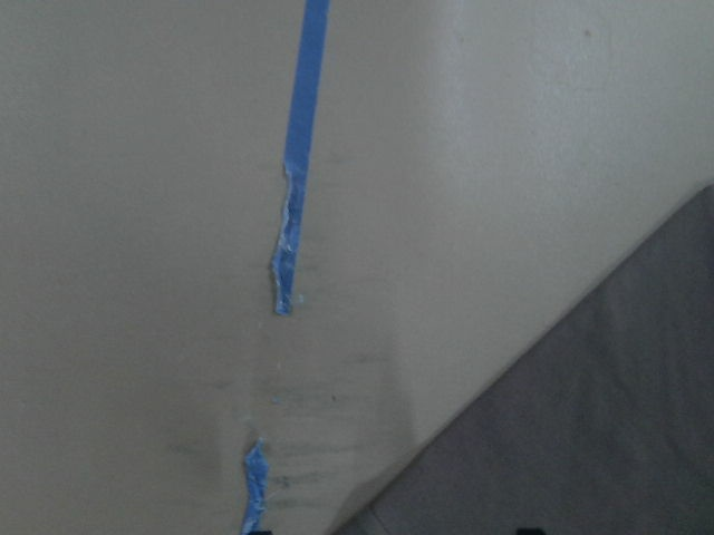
[INFO] point (514, 87) distance to camera: 0.223 m
[INFO] point (271, 191) distance to camera: 0.202 m
[INFO] point (344, 275) distance to camera: 0.200 m
[INFO] point (454, 159) distance to camera: 0.214 m
[INFO] point (34, 231) distance to camera: 0.188 m
[INFO] point (430, 404) distance to camera: 0.196 m
[INFO] Distance (point (677, 507), point (34, 231)): 0.266 m
